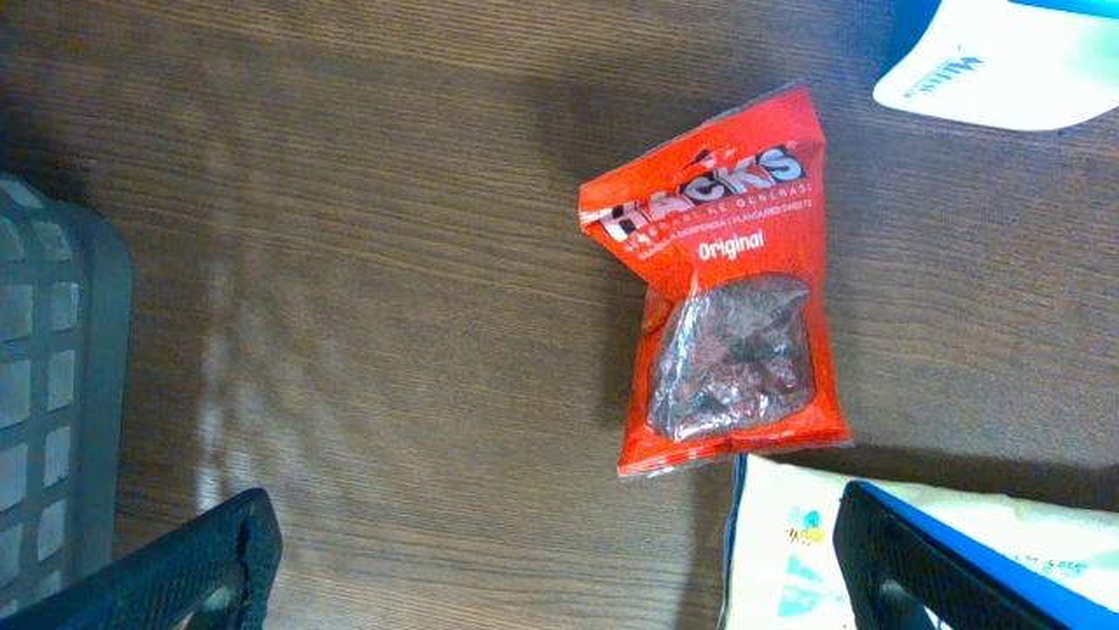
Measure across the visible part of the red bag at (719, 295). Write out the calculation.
Physical size ~ 14.2 cm
Edge pixels: (694, 130), (744, 450)
Size in the image = sqrt((744 - 694)**2 + (450 - 130)**2) = 324 px
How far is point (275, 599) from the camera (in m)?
0.315
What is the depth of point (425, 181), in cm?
28.2
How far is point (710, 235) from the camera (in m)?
0.219
